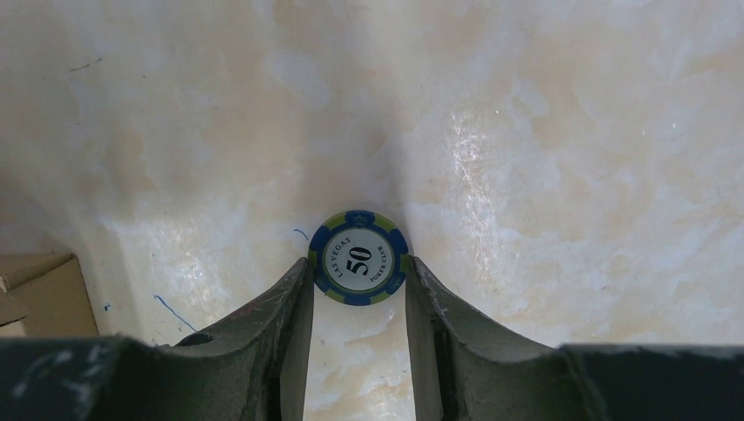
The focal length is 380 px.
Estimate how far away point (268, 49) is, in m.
0.129
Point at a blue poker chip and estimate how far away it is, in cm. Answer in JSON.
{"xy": [357, 253], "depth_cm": 14.4}
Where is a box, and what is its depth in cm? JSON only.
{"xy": [45, 304], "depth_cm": 13.5}
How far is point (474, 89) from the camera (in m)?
0.132
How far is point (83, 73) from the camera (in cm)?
13.1
